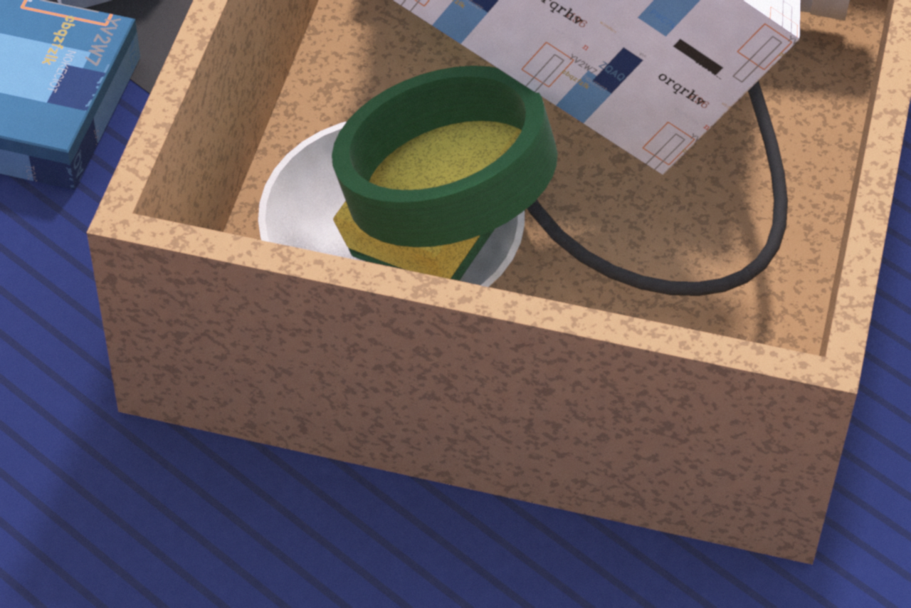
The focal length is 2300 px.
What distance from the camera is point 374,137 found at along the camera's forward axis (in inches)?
38.77

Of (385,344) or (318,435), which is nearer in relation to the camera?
(385,344)

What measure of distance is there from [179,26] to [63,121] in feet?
0.336

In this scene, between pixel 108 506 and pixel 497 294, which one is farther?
pixel 108 506

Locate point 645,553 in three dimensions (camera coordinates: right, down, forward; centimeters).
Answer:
(7.8, 10.3, 94.6)

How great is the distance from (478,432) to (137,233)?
15.9 centimetres

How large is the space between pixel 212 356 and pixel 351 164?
0.100 metres

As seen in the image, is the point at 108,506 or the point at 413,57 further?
the point at 413,57

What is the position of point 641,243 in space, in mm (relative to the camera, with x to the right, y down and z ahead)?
(84, -28, 1043)

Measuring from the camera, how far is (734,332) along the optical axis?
1012 millimetres

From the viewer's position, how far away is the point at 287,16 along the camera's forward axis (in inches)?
42.47

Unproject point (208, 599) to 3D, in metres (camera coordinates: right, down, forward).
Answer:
(-0.100, 0.119, 0.930)

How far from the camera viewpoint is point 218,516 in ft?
3.132

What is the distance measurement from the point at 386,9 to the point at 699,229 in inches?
7.91

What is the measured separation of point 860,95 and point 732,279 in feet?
0.538

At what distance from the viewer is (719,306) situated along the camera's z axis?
1.021m

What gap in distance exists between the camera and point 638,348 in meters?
0.860

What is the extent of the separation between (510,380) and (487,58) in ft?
0.466

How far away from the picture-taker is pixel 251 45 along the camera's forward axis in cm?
102.5

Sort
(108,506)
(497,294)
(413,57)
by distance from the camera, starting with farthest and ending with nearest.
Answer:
(413,57) → (108,506) → (497,294)

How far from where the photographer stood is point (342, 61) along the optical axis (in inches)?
43.70

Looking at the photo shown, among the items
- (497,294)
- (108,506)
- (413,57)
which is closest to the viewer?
(497,294)

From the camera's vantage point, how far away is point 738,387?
86.4cm
